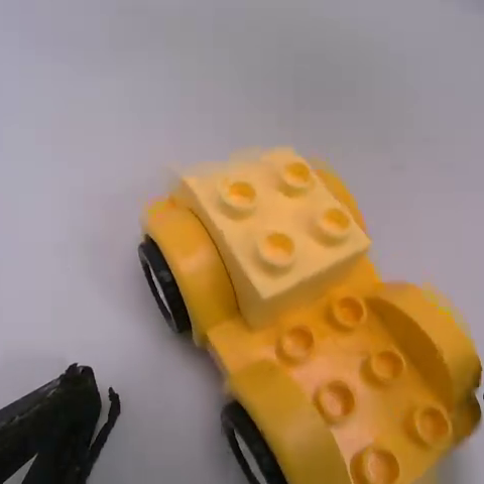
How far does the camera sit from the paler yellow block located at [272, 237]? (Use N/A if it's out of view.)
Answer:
9.1 cm
